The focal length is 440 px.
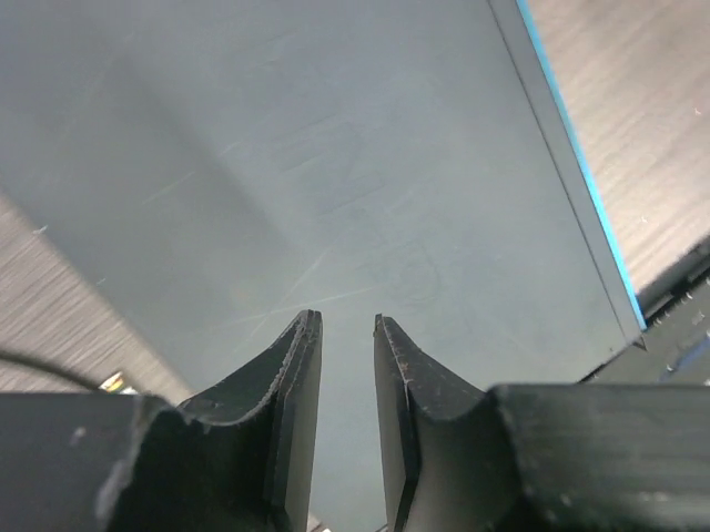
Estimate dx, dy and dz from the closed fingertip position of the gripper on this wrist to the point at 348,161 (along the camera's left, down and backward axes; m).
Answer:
(0.001, -0.079, -0.096)

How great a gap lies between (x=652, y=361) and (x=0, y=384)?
52.5 cm

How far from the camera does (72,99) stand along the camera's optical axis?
0.23m

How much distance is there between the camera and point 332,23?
22.3 centimetres

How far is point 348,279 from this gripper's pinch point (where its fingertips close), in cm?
11.6

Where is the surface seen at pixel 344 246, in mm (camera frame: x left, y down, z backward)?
(7, -13, -258)

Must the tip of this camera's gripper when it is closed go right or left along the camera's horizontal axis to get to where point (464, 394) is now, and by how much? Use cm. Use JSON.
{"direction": "right", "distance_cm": 2.3}

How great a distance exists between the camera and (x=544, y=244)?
293mm

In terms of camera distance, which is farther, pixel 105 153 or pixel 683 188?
pixel 683 188

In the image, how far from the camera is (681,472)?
0.101 feet

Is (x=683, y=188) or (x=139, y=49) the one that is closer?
(x=139, y=49)

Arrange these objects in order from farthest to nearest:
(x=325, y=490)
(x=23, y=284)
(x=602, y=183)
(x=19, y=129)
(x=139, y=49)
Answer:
(x=602, y=183) → (x=325, y=490) → (x=23, y=284) → (x=19, y=129) → (x=139, y=49)

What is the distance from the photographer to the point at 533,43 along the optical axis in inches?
9.93

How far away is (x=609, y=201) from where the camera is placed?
0.35 meters

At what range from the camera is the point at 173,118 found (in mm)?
224

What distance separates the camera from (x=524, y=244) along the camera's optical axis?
289mm

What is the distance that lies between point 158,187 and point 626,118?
0.34 meters

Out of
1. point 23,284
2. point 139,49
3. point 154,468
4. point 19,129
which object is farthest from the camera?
point 23,284

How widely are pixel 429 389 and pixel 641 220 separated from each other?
368mm

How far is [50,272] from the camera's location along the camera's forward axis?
25.8 cm

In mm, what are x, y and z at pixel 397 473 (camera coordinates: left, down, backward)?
(-8, 37, -78)

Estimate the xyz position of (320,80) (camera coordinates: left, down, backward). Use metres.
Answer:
(0.019, -0.099, -0.229)

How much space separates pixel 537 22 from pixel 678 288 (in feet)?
0.92

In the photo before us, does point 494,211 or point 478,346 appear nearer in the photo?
point 494,211

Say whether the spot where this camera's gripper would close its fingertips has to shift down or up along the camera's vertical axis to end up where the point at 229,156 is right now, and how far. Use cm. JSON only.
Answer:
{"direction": "up", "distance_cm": 7.7}

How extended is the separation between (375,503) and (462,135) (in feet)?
0.88

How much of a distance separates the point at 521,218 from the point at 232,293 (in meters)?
0.19
